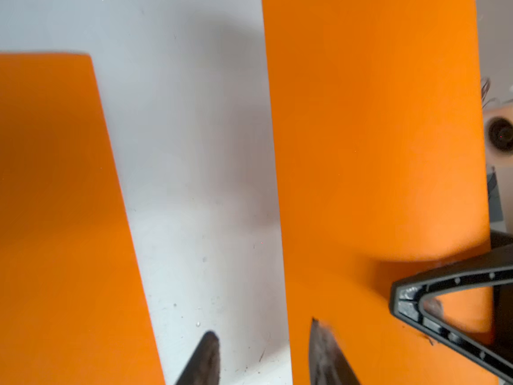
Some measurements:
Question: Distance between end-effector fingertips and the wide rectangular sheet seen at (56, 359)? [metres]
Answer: 0.180 m

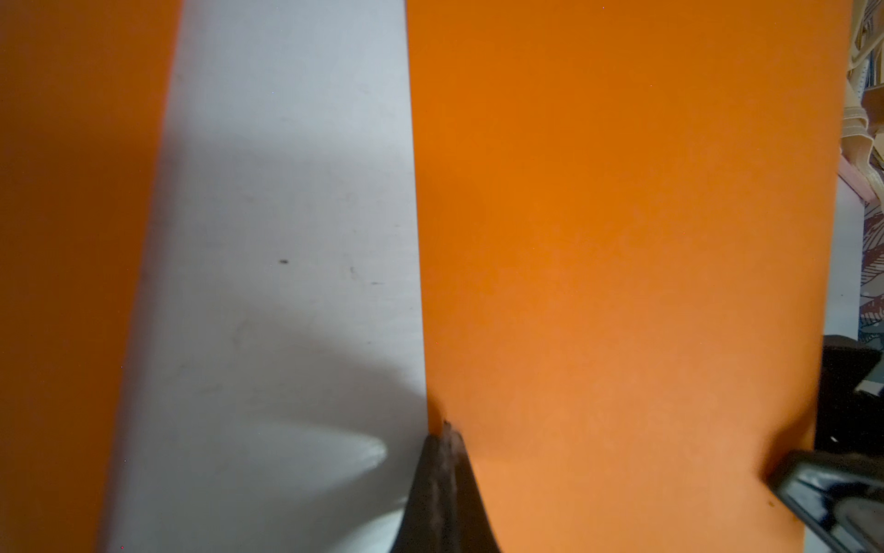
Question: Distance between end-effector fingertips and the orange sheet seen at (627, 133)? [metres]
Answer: 0.118 m

